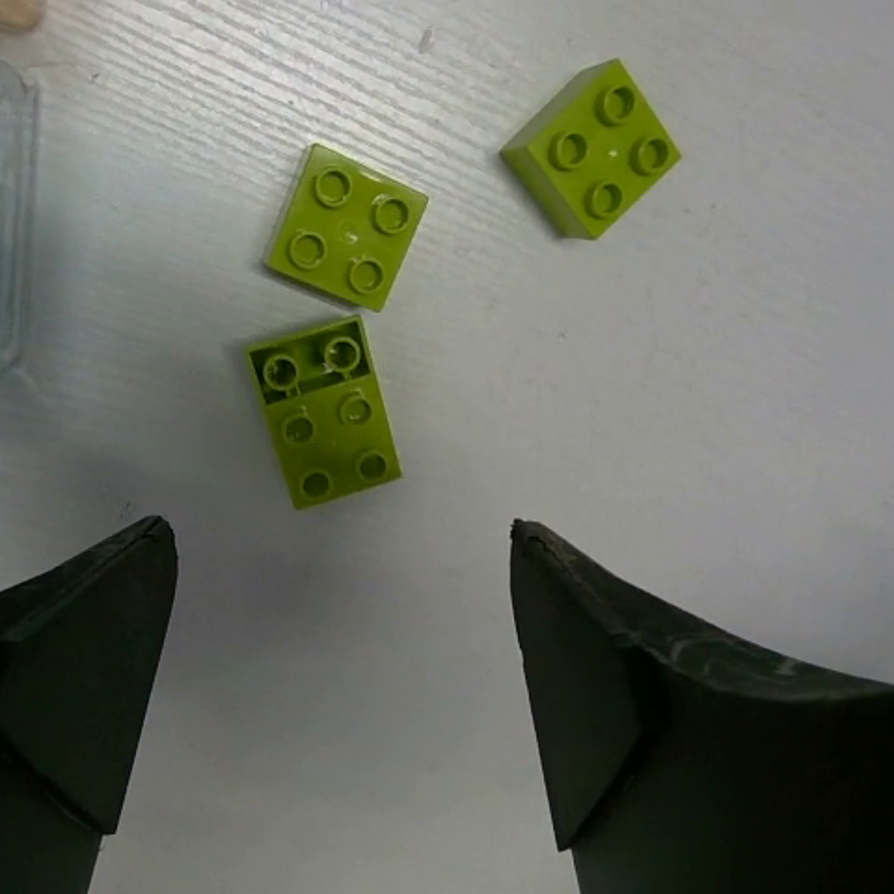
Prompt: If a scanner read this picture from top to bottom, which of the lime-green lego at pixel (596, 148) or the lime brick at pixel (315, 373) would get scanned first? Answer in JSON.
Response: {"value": "the lime-green lego"}

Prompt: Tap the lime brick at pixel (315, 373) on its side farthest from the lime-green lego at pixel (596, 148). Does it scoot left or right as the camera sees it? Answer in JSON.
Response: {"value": "right"}

